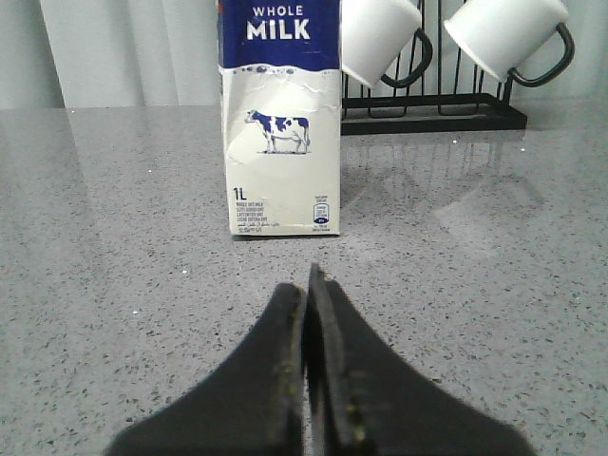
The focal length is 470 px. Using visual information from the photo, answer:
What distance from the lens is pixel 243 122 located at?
11.26 inches

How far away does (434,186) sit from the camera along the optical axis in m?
0.396

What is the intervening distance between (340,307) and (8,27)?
0.753 meters

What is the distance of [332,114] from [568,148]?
31.1 centimetres

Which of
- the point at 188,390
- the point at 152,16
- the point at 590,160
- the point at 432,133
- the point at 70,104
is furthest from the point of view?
the point at 70,104

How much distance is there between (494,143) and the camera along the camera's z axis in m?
0.493

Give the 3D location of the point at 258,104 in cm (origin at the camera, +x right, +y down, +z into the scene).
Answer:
(-2.8, -6.3, 28.2)

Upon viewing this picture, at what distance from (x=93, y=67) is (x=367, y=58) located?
1.392 feet

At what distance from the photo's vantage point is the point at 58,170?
0.465 meters

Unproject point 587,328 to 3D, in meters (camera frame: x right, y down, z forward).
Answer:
(0.138, 0.058, 0.231)

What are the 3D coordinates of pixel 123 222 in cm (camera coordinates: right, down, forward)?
(-13.6, 1.0, 35.4)

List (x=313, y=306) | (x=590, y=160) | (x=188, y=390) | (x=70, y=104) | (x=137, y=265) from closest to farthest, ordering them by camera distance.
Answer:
1. (x=313, y=306)
2. (x=188, y=390)
3. (x=137, y=265)
4. (x=590, y=160)
5. (x=70, y=104)

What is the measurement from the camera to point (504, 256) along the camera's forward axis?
293 millimetres

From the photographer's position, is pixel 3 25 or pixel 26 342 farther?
pixel 3 25

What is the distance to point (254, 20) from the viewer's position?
26.4cm

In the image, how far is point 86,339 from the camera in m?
0.235

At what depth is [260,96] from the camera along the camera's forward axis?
0.922 feet

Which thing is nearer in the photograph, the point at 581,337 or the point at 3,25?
the point at 581,337

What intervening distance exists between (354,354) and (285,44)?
8.82 inches

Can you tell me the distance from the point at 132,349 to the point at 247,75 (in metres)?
0.161

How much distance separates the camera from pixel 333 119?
0.925 ft

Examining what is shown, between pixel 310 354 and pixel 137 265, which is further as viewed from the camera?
pixel 137 265

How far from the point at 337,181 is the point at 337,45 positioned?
0.083 m
